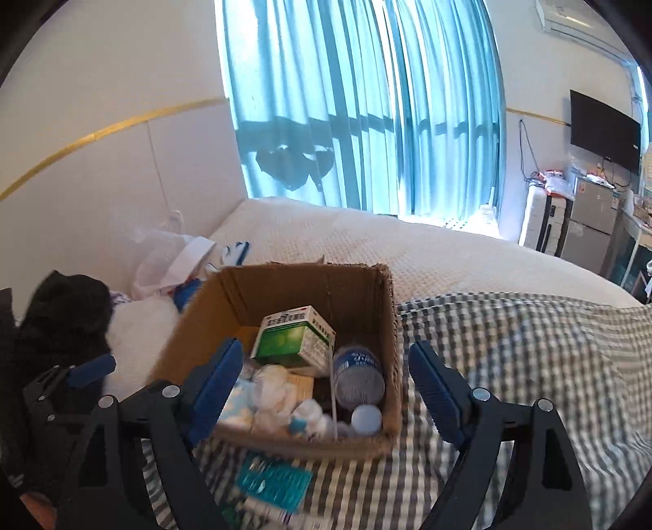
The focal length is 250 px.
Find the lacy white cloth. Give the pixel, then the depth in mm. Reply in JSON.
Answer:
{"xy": [273, 387], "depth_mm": 280}

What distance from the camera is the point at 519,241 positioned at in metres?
1.498

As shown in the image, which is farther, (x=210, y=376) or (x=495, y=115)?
(x=495, y=115)

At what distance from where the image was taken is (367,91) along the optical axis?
57.44 inches

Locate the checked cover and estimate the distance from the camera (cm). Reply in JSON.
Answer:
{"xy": [509, 367], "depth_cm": 25.3}

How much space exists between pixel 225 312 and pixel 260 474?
0.868ft

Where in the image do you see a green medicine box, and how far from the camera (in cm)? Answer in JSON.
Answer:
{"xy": [294, 334], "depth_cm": 31.8}

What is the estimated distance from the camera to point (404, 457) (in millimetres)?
249

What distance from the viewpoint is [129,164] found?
1.756 ft

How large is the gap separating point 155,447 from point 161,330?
0.490m

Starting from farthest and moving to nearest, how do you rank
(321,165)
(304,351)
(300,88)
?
(321,165)
(300,88)
(304,351)

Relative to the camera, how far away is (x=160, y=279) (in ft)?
1.783

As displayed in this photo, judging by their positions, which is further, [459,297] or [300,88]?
[300,88]

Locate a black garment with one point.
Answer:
[65,314]

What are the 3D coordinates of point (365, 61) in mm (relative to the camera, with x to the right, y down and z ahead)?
(289, -1525, 1323)

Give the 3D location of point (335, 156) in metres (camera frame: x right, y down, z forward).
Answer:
(0.054, -0.638, 1.274)

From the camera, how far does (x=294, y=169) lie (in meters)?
1.134

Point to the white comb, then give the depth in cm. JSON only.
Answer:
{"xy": [334, 402], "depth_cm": 27.1}

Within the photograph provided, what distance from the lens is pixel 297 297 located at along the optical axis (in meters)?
0.382

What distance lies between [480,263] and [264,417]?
462 mm

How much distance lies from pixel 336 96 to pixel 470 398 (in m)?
1.518

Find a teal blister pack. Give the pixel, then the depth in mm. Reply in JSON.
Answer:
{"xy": [273, 481], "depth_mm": 238}

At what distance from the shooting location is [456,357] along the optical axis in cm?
31.2
